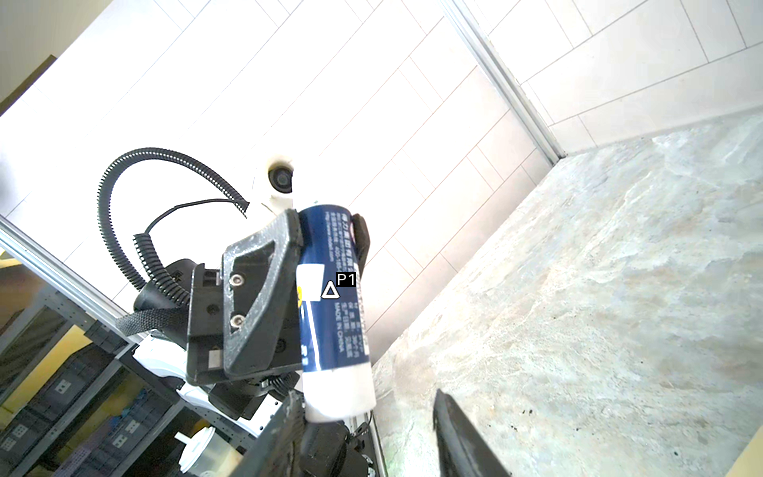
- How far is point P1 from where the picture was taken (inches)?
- 3.9 in from the camera.
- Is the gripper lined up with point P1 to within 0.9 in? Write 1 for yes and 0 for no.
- 0
